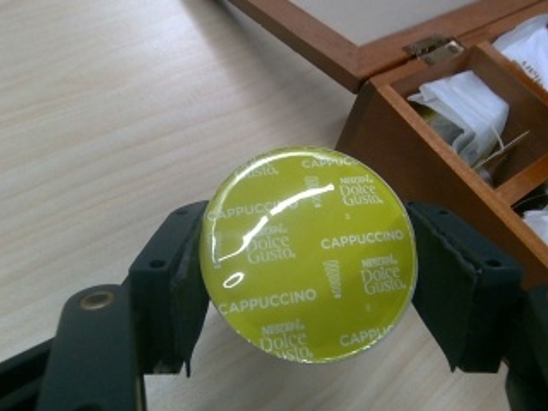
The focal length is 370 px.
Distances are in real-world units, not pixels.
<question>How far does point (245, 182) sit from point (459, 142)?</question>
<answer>4.0 inches</answer>
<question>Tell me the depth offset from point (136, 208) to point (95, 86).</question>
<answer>1.1 inches</answer>
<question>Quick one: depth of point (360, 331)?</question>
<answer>3.2 inches</answer>
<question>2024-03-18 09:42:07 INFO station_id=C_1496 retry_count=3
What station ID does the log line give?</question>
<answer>The station ID is C_1496.</answer>
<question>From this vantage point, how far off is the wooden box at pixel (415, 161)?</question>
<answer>5.6 inches</answer>
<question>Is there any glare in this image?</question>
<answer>Yes, bright white reflections show on the shiny round lid.</answer>
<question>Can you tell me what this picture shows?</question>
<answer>A black gripper holds a Nescafé Dolce Gusto cappuccino capsule with a shiny green lid above a light wood-grain surface, next to an open wooden box with small packets inside.</answer>
